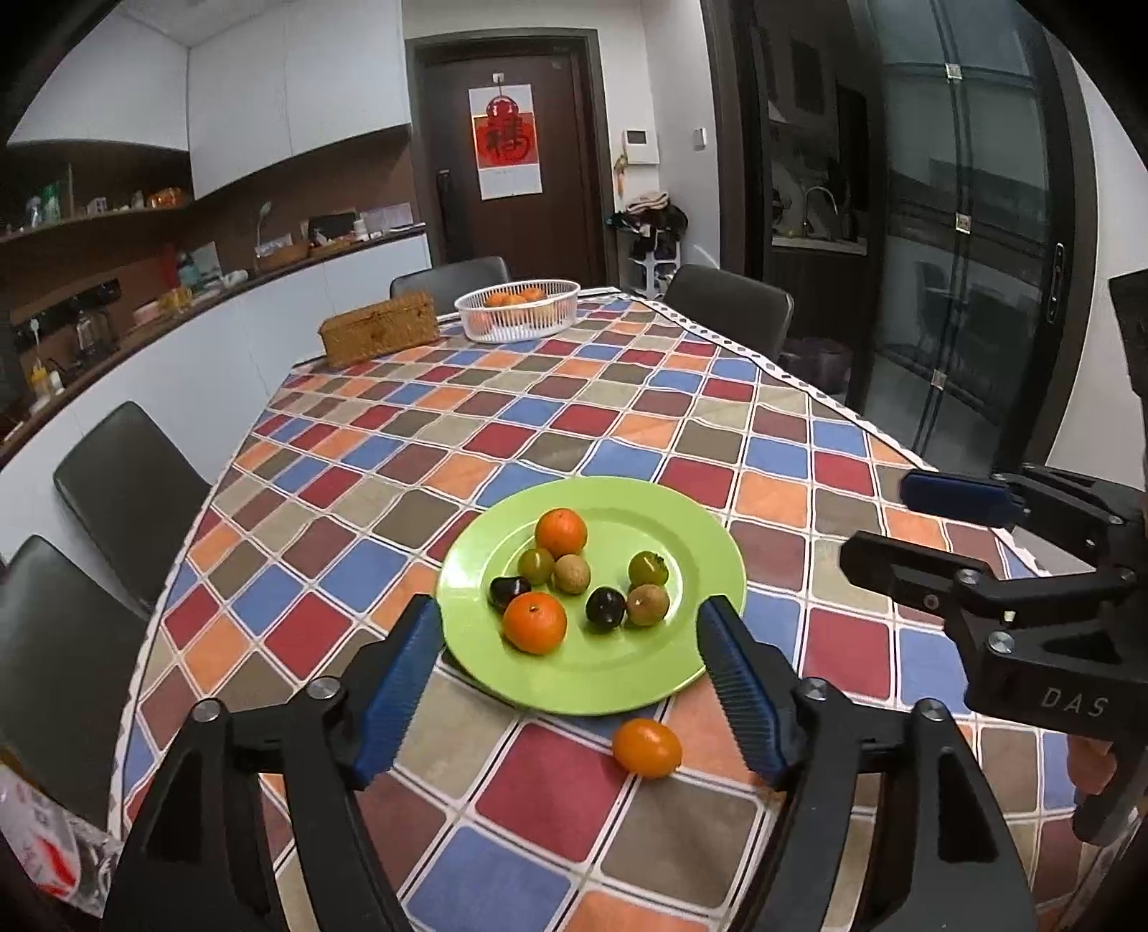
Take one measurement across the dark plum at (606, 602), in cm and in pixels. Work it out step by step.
Real size ≈ 3.1 cm
Opposite edges: (606, 586), (606, 633)
Size in the image = 633 - 586 = 47 px
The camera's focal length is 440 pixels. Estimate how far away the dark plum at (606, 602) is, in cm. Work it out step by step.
Depth = focal length × real size / size in the image = 440 × 3.1 / 47 = 29.0 cm
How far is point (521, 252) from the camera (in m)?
2.166
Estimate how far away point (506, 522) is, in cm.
36.2
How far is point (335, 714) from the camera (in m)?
0.074
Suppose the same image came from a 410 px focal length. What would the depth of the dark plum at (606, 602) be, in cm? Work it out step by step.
Depth = focal length × real size / size in the image = 410 × 3.1 / 47 = 27.0 cm
